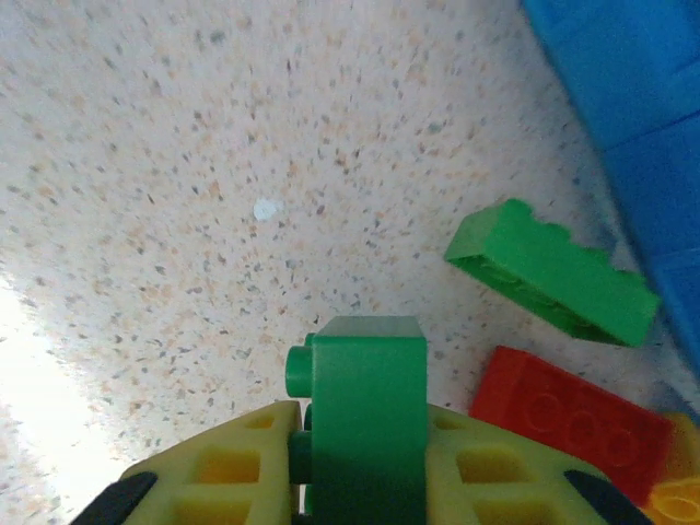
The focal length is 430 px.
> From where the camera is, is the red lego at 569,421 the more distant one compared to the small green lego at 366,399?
Yes.
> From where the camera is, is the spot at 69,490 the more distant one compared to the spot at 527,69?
No.
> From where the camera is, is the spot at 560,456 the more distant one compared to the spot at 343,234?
No.
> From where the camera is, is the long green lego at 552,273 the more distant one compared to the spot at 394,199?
No.
